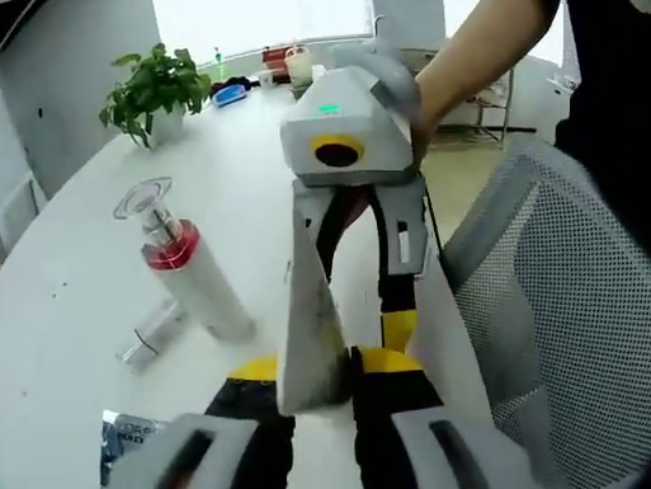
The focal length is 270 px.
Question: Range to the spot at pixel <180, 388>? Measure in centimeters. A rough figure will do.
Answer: 21 centimeters

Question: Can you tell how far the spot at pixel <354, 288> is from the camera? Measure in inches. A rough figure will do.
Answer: 11 inches

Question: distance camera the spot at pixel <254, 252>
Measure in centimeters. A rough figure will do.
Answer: 33 centimeters

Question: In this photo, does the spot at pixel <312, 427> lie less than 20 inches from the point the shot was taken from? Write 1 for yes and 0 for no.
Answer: 1

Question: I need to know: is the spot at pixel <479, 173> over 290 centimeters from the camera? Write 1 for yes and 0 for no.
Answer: 0

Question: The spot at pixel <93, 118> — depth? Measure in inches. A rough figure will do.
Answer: 66 inches

